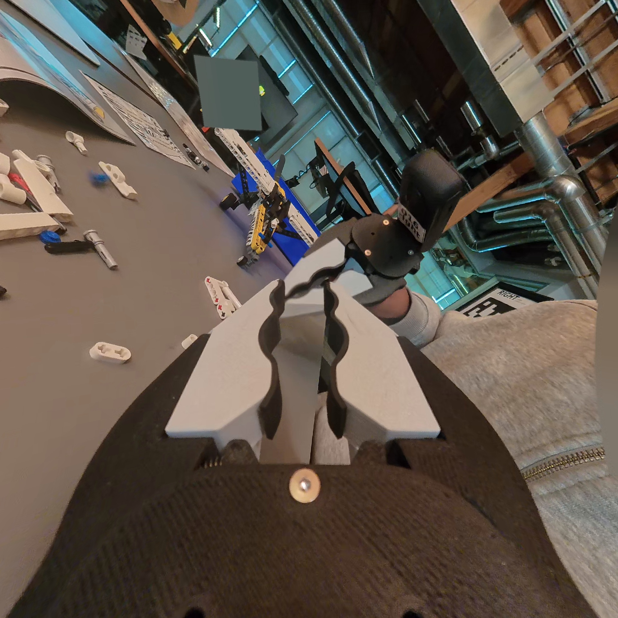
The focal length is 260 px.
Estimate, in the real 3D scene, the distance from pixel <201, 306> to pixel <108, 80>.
0.412 m
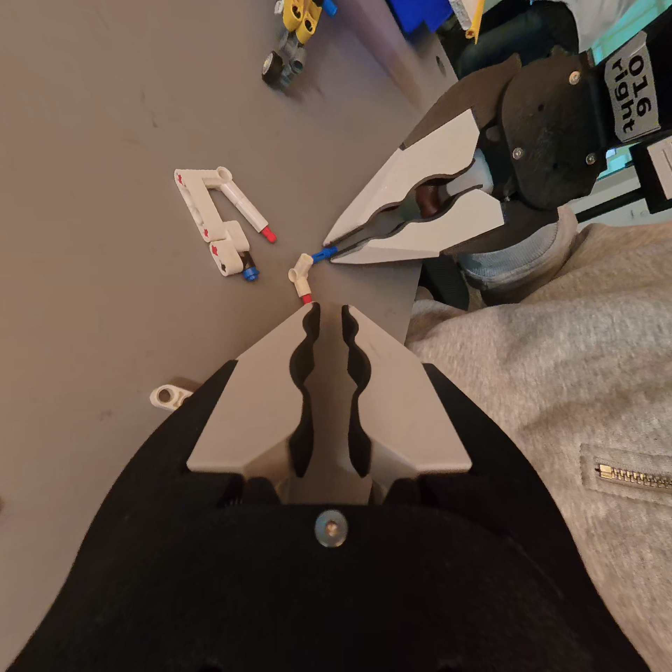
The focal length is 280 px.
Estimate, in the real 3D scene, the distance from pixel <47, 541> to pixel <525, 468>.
0.125 m
